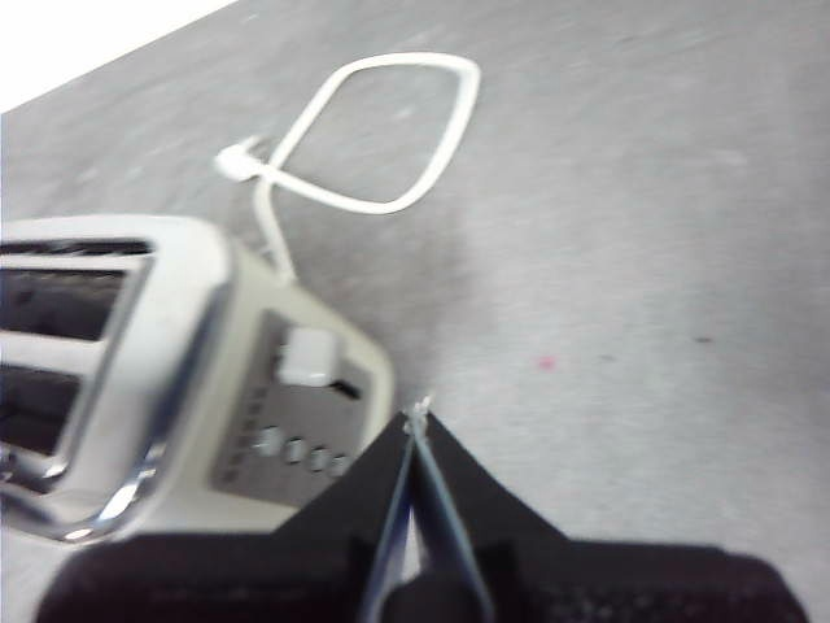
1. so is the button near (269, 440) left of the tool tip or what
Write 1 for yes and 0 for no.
1
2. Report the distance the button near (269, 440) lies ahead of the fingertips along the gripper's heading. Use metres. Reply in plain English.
Looking down the gripper's axis, the fingertips are behind the button near (269, 440) by 0.115 metres.
